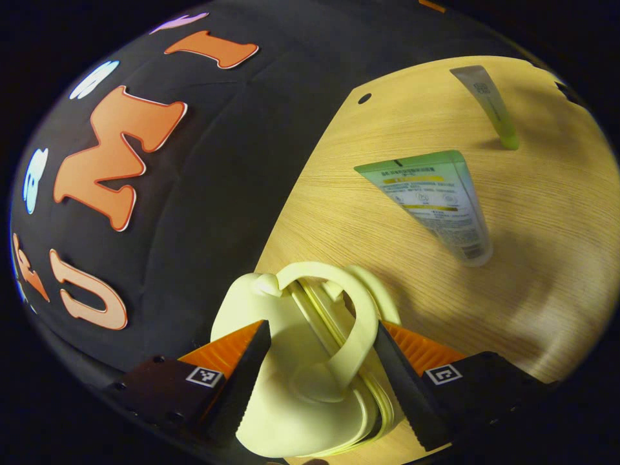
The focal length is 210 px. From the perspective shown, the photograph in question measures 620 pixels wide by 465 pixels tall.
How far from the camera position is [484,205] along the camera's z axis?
7.21 inches

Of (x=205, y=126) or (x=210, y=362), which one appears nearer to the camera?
(x=210, y=362)

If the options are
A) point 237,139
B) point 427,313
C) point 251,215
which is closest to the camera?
point 427,313

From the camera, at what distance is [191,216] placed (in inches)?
19.63

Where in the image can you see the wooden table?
(552, 258)

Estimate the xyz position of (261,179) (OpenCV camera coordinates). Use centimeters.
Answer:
(-14.4, -17.8, 57.8)

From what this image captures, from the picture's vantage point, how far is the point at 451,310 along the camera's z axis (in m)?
0.17

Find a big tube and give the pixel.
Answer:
(436, 200)

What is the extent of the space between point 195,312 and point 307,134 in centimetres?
76.2

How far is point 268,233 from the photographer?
0.65 m

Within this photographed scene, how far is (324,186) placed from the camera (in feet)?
1.69

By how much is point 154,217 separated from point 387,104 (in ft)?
2.36

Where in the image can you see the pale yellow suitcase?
[300,381]

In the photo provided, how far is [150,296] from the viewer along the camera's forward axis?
473 millimetres

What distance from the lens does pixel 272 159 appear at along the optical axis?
57.4cm

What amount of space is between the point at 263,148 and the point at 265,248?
0.35 m

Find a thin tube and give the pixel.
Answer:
(487, 103)

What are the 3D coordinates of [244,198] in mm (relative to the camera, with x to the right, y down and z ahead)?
(-190, -112, 571)

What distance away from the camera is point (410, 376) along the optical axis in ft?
0.23

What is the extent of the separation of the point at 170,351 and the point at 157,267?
389 mm

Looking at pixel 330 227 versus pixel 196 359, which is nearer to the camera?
pixel 196 359
